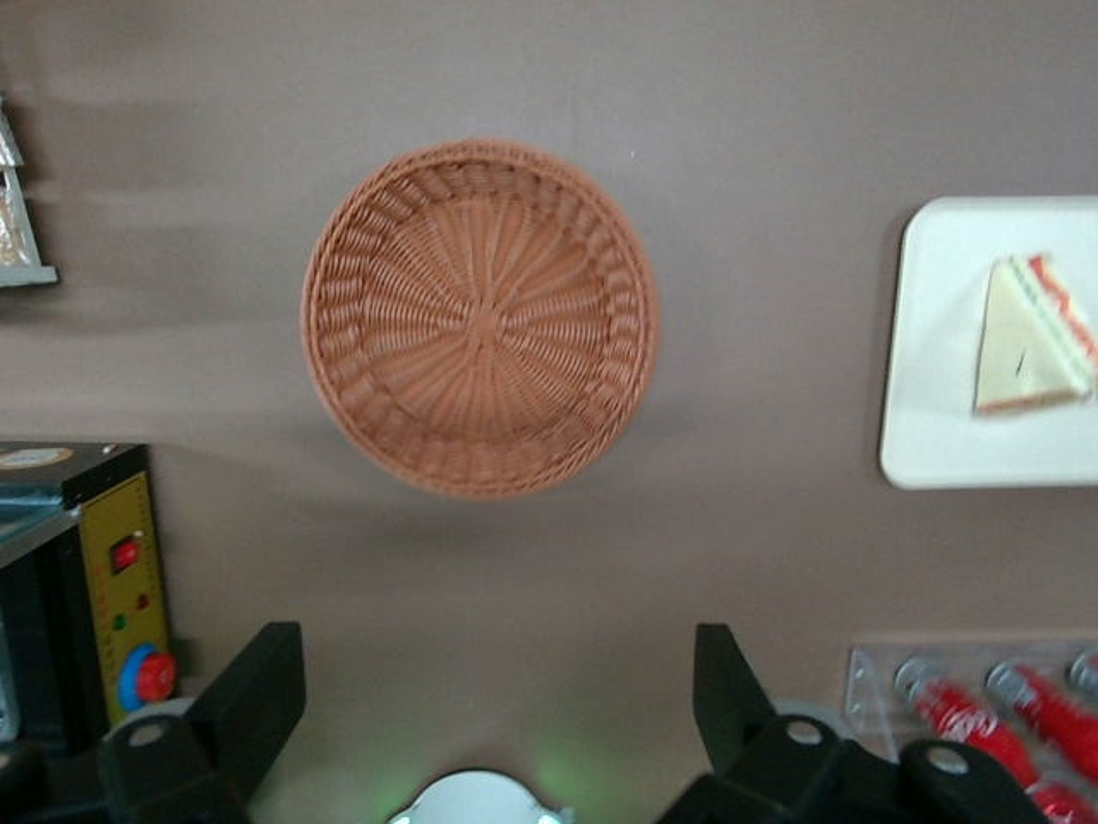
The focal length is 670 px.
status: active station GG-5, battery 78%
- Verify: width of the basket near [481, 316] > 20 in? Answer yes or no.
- no
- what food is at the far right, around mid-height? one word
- Sandwich
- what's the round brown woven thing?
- It's a shallow wicker basket.
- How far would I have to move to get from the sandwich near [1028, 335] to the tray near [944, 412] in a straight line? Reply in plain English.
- The sandwich near [1028, 335] and the tray near [944, 412] sit about 4.0 in from each other.
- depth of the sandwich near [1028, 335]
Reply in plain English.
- The image puts the sandwich near [1028, 335] at a depth of 24.2 in.
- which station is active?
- The active station is GG-5.
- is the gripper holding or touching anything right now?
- Nothing, it's empty
